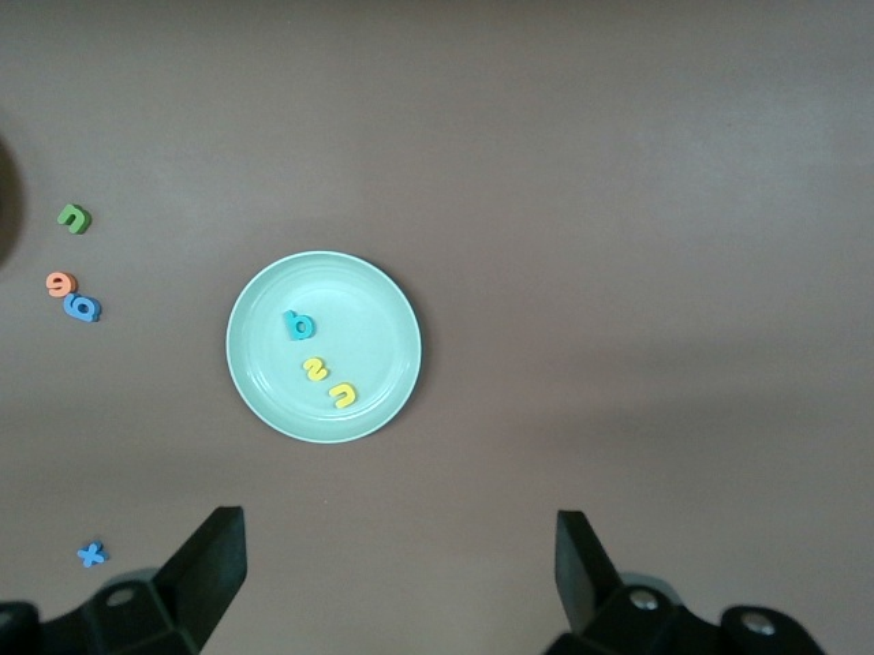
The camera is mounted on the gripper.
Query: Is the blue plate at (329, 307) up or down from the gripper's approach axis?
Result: up
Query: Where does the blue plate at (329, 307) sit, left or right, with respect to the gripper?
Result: left
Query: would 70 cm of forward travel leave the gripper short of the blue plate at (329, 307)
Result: no
